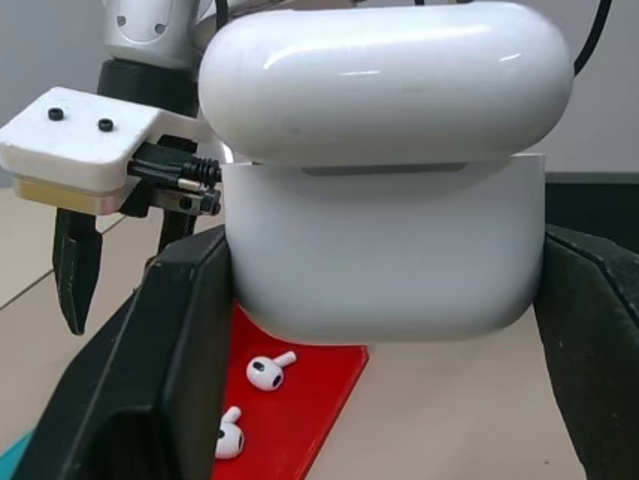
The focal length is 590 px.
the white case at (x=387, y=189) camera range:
0.086 m.
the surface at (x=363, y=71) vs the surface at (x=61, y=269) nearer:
The surface at (x=363, y=71).
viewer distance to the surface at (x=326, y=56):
0.072 m.
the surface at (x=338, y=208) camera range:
0.087 m.
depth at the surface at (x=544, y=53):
0.072 m.
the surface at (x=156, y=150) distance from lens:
0.227 m.
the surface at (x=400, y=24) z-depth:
0.072 m.
